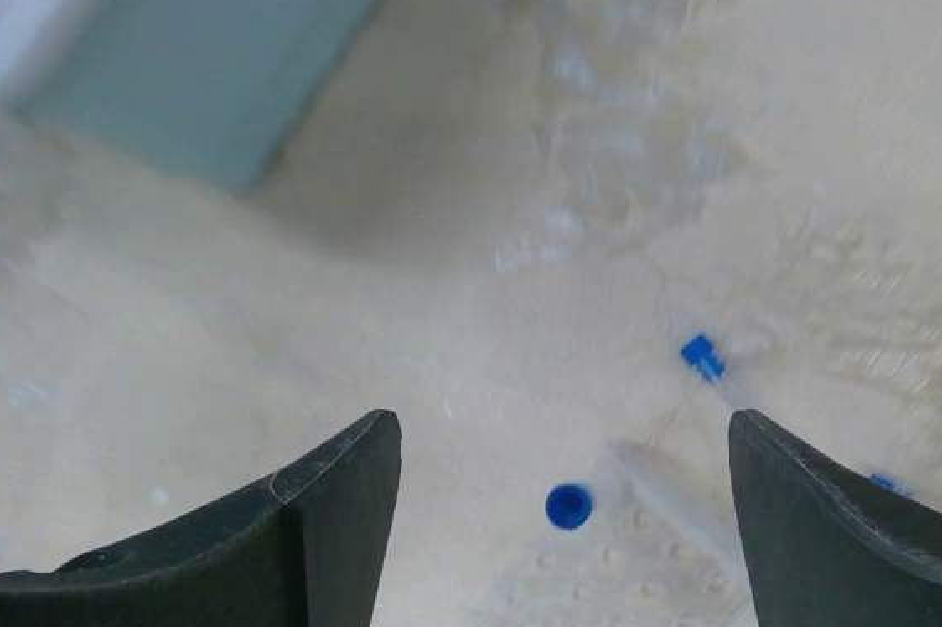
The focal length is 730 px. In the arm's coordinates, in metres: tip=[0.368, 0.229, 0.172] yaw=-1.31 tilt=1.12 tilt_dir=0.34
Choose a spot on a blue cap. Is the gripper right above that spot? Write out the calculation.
Blue cap: at (570, 498)
Going straight down, the gripper lands at: (628, 465)
Offset right in the image ~ -0.010 m
Offset up in the image ~ -0.014 m
Image right, in the arm's axes = (cos(yaw), sin(yaw)) = (cos(-1.31), sin(-1.31)) = (0.258, -0.966)
Image up, in the arm's axes = (-sin(yaw), cos(yaw)) = (0.966, 0.258)
Move = offset right * image right + offset up * image up = -0.010 * (0.258, -0.966) + (-0.014) * (0.966, 0.258) = (-0.016, 0.006) m
Target = tip + move = (0.368, 0.229) + (-0.016, 0.006) = (0.352, 0.235) m
Distance to move = sqrt((-0.016)**2 + 0.006**2) = 0.017 m
Lined up (within 0.02 m)? 0.017 < 0.02, so yes
